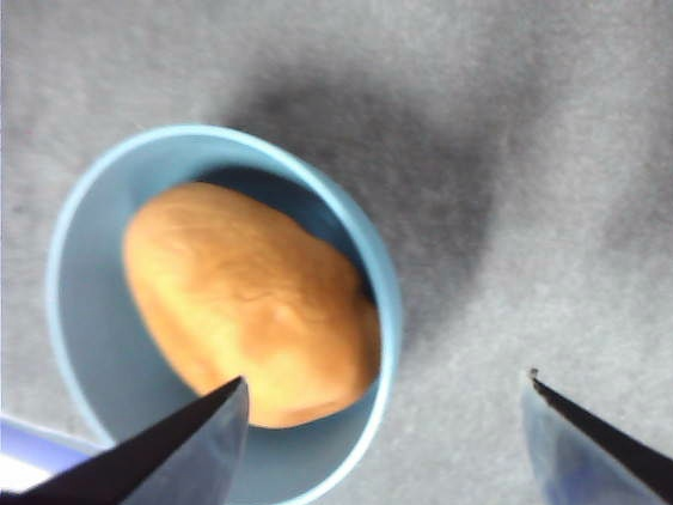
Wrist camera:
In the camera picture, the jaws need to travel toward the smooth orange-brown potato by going up.
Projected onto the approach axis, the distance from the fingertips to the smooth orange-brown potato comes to 1.2 in.
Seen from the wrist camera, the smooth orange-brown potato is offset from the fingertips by 1.7 in left.
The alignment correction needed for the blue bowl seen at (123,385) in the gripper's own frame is 3.8 in left and 1.3 in down.
